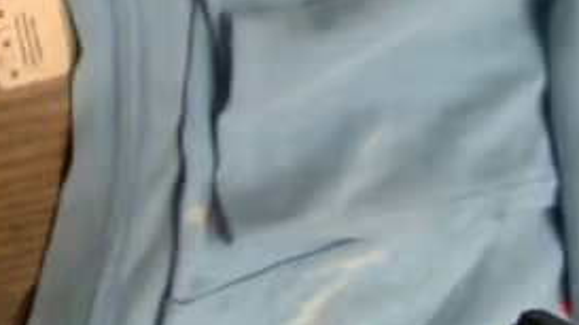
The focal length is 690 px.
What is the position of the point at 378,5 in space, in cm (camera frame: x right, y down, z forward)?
(3.0, -5.4, 24.0)

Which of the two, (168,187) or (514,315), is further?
(514,315)

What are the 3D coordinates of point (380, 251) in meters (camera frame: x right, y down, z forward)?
(0.031, 0.031, 0.260)

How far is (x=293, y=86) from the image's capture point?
0.765ft

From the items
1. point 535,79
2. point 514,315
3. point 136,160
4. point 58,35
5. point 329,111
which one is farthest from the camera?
point 514,315

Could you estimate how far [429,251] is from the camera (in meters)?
0.27

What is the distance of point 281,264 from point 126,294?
0.178ft

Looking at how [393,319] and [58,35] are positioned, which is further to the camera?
[393,319]

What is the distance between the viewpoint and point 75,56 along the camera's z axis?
19.7 centimetres

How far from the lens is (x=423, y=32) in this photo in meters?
0.25

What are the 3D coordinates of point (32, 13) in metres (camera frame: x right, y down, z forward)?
(-0.074, -0.043, 0.188)

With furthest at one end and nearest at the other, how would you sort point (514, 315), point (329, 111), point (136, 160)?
point (514, 315), point (329, 111), point (136, 160)

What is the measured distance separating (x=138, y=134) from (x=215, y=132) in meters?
0.03

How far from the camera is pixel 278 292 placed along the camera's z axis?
0.25m

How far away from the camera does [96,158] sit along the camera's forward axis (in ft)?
0.68

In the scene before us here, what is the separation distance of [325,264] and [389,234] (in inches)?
1.00

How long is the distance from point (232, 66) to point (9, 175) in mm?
76

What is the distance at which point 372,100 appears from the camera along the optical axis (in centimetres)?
24.7

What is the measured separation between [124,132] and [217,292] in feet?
0.21

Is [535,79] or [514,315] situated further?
[514,315]

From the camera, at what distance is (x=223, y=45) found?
0.21 m

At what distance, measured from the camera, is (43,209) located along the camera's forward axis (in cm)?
20.4
